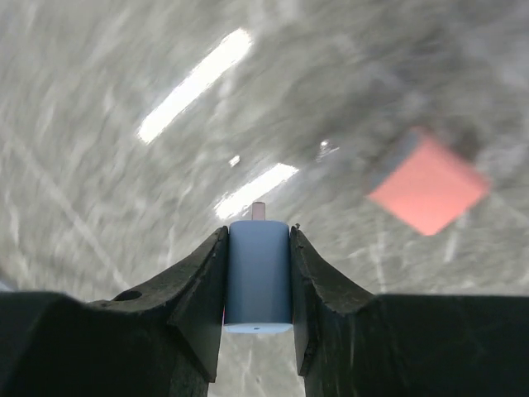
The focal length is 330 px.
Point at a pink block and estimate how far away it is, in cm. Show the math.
Location: (427, 182)
Edges: (389, 153), (459, 215)
Apparent size = sqrt((459 - 389)^2 + (215 - 153)^2) = 94 px
Real size ≈ 4.8 cm
Depth = focal length * real size / apparent size = 330 * 4.8 / 94 = 16.9 cm
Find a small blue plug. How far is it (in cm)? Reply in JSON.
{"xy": [258, 277], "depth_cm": 12.8}
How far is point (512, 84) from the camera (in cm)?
15.3
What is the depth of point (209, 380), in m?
0.112
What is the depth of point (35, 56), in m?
0.193
